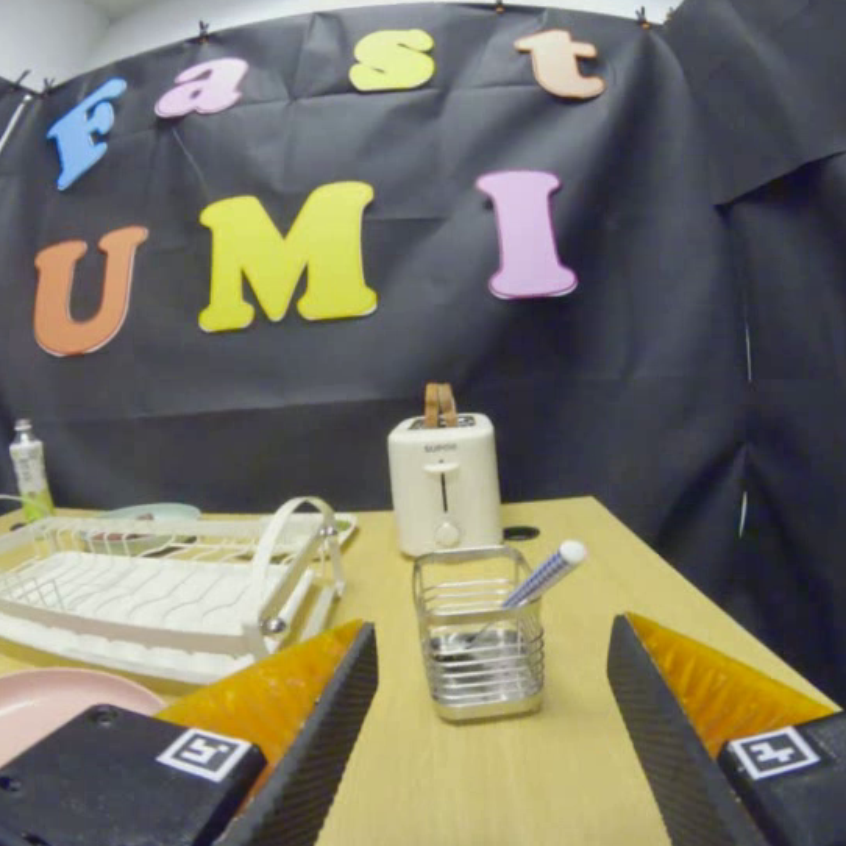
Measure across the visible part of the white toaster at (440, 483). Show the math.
Physical size ≈ 11.7 cm
Edges: (393, 488), (497, 479)
Size in pixels = √((497 - 393)² + (488 - 479)²) = 104 px
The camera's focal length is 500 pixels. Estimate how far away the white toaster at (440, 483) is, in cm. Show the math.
Distance = focal length × physical size / size in pixels = 500 × 11.7 / 104 = 56.2 cm
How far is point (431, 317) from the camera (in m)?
0.85
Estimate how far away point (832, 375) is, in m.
0.67
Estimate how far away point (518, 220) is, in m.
0.85
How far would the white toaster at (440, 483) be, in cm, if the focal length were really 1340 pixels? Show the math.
Distance = focal length × physical size / size in pixels = 1340 × 11.7 / 104 = 150.7 cm
